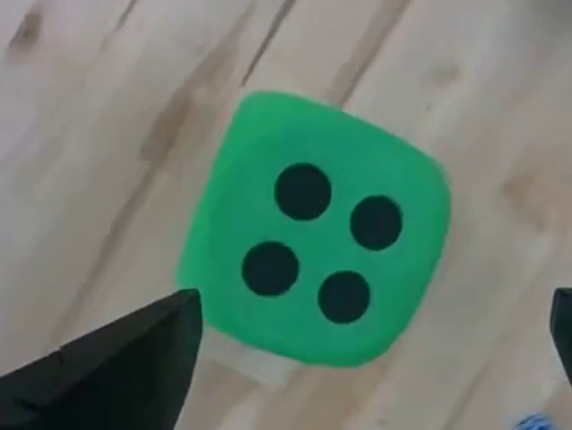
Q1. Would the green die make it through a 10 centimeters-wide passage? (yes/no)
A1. Yes

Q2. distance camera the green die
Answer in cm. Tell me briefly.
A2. Along the camera's viewing axis, the green die is 15.0 centimeters out.

